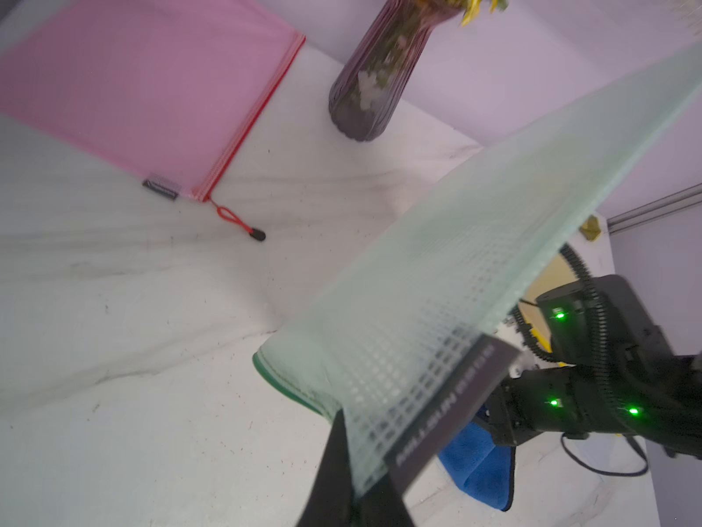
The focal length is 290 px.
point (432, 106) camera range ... 58.3 centimetres
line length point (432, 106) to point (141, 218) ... 52.9 centimetres
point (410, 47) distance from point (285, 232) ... 26.2 centimetres
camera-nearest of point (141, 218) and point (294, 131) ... point (141, 218)
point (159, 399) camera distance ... 29.4 centimetres
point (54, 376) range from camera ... 27.1 centimetres
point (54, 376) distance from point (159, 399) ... 8.7 centimetres
